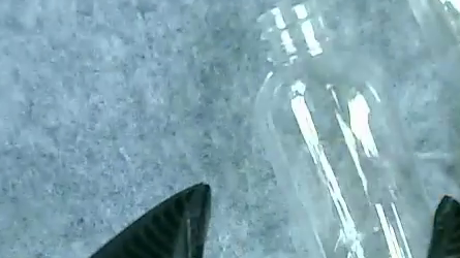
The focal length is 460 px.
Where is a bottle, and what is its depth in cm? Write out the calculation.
Location: (339, 157)
Edges: (288, 195), (410, 154)
Span in pixels = sqrt((410 - 288)**2 + (195 - 154)**2) = 129 px
Real span ~ 4.6 cm
Distance = focal length * real span / span in pixels = 460 * 4.6 / 129 = 16.4 cm
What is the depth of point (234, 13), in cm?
15.0
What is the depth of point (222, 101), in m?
0.16
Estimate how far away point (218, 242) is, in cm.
17.4
